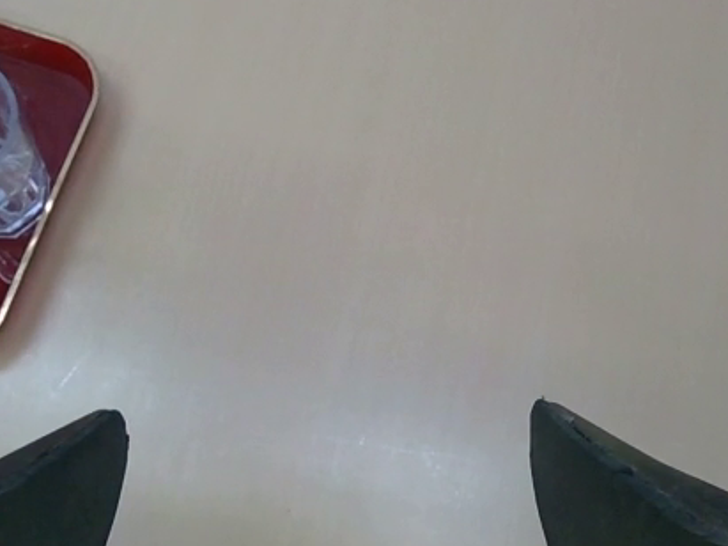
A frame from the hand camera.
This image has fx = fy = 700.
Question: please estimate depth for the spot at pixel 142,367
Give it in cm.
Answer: 32.2 cm

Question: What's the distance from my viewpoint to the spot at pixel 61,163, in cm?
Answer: 34.4 cm

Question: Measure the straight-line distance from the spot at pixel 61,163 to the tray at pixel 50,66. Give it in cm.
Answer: 5.4 cm

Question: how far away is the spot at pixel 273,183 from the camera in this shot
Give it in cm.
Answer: 35.9 cm

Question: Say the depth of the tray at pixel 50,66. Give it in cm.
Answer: 35.9 cm

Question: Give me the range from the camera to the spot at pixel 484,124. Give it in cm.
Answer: 38.3 cm

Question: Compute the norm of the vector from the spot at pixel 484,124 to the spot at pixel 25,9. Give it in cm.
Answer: 24.9 cm

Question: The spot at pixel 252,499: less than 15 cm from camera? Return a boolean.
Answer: false

